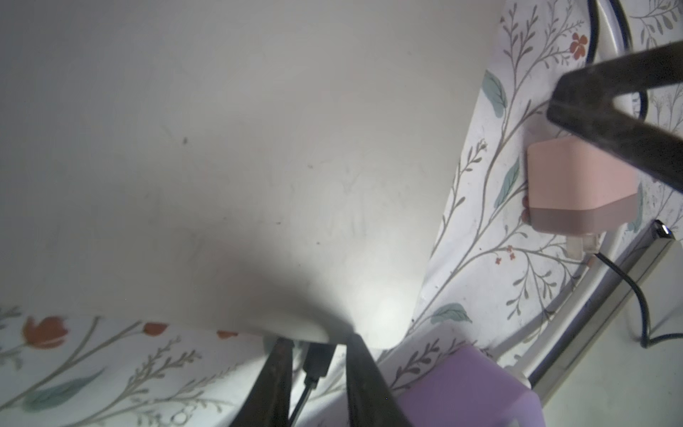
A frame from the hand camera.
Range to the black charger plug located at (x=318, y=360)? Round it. ~9 cm
